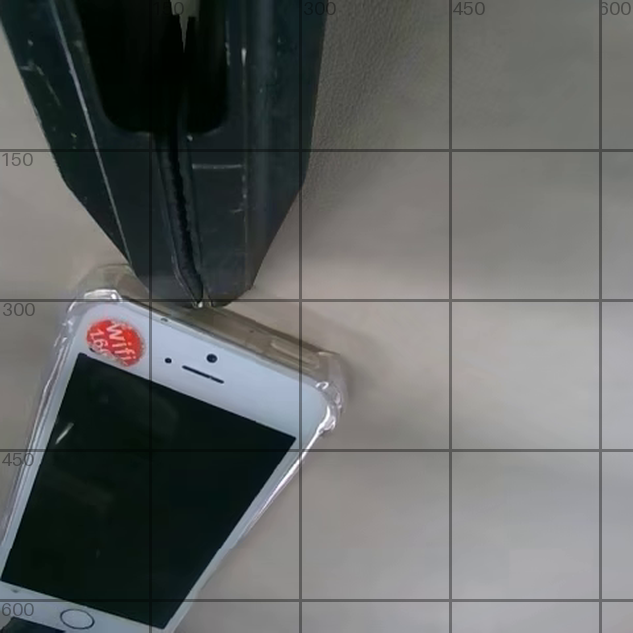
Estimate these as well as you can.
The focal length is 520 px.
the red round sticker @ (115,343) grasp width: 1.2 cm
